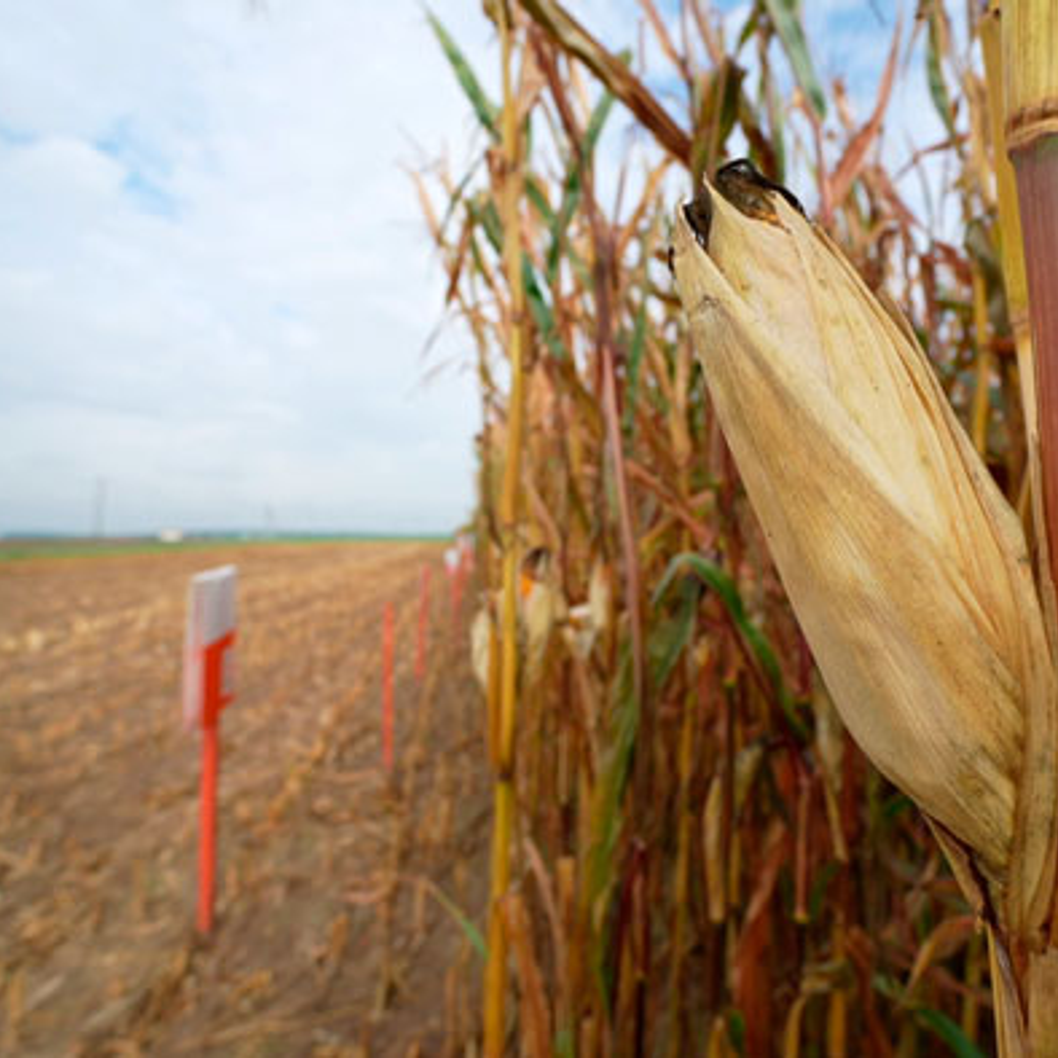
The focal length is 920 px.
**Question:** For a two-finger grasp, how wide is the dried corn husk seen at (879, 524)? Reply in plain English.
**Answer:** Maybe 6.6 cm.

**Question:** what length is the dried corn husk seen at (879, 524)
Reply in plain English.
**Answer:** 23.0 cm.

